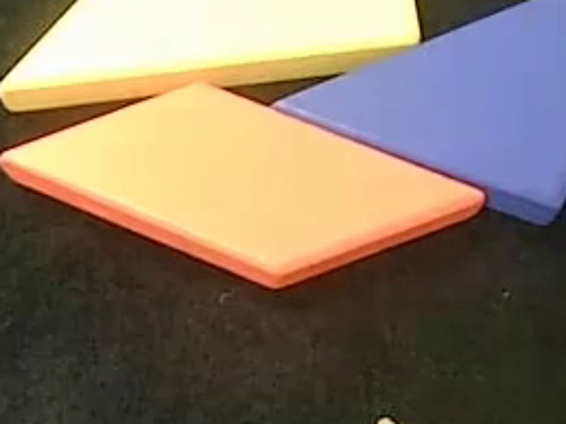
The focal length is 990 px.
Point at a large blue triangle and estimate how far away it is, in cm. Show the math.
Location: (490, 101)
Edge pixels: (458, 28), (536, 221)
Apparent size = sqrt((536 - 458)**2 + (221 - 28)**2) = 208 px
True size ~ 3.5 cm
Distance from the camera = focal length * true size / apparent size = 990 * 3.5 / 208 = 16.7 cm
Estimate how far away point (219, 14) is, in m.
0.163
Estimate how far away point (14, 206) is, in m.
0.162
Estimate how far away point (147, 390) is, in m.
0.153
